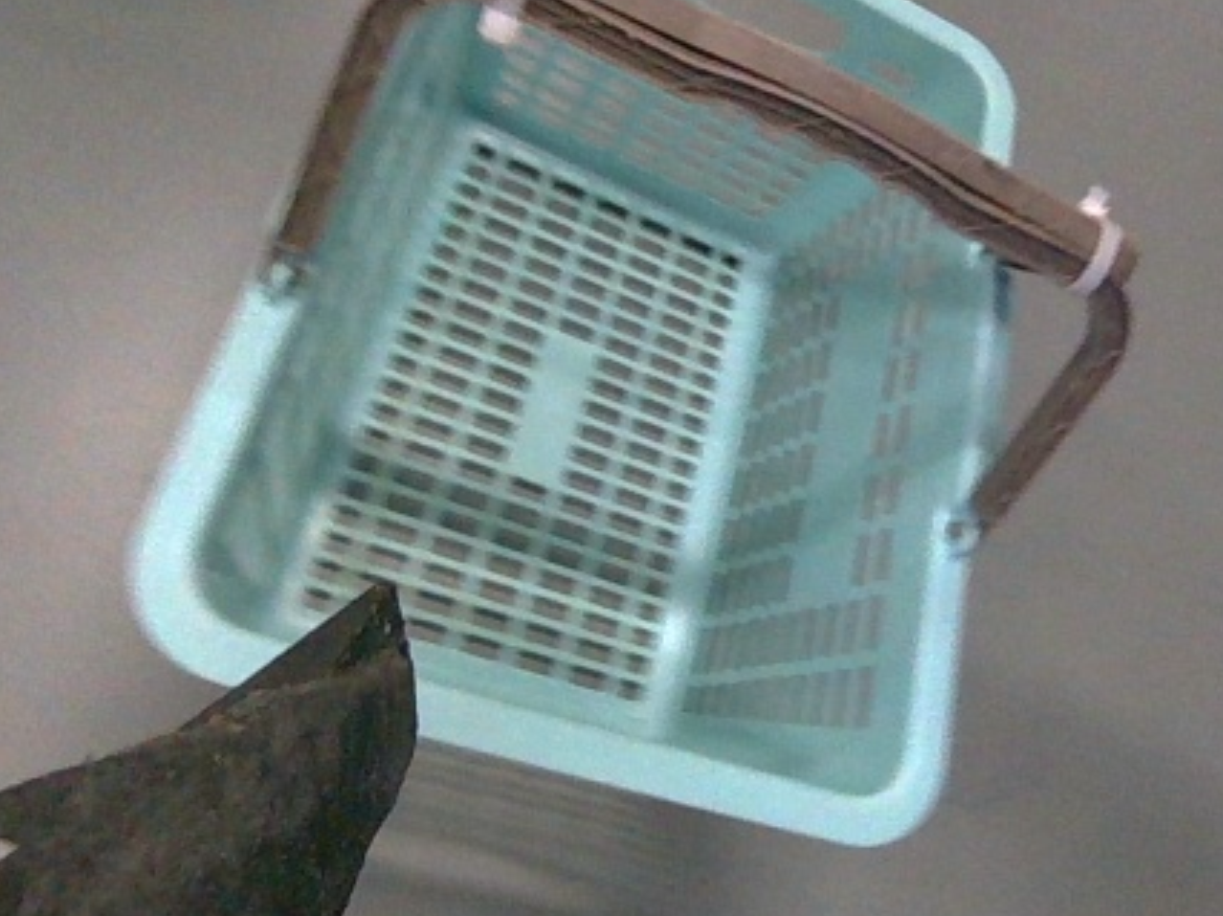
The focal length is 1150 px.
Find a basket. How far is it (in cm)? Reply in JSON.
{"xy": [928, 727], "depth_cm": 43.5}
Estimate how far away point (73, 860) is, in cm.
6.4
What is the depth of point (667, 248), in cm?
66.0
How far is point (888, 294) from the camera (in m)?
0.57
